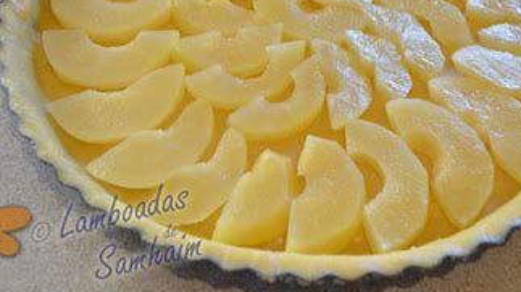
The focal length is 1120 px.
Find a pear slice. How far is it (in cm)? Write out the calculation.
Pixel: (120, 107)
Edge pixels: (58, 125), (183, 87)
Apparent span = √((183 − 58)² + (125 − 87)²) = 131 px
Real span ≈ 5.6 cm
Distance from the camera = focal length × real span ÷ apparent span = 1120 × 5.6 ÷ 131 = 47.9 cm
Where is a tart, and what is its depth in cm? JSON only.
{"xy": [308, 50], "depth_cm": 51.9}
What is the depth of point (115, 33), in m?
0.518
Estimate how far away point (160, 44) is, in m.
0.509
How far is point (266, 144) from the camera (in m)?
0.485
